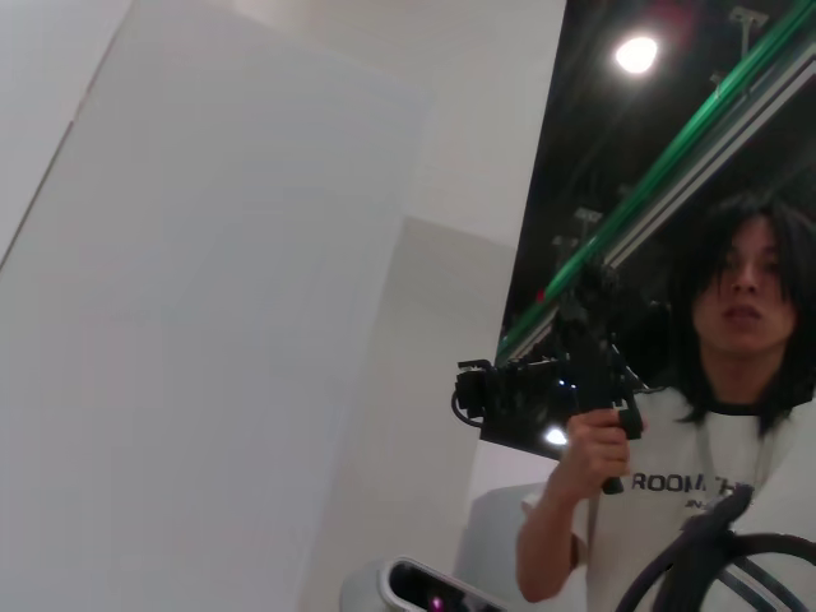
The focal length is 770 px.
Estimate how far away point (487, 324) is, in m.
2.149
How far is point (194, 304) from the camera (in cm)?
82.8
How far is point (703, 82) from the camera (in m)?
3.946
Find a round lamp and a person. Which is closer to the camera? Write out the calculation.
Round lamp: at (636, 54), depth ≈ 383.5 cm
Person: at (714, 422), depth ≈ 101.9 cm
Compare the depths: 101.9 < 383.5
Answer: person
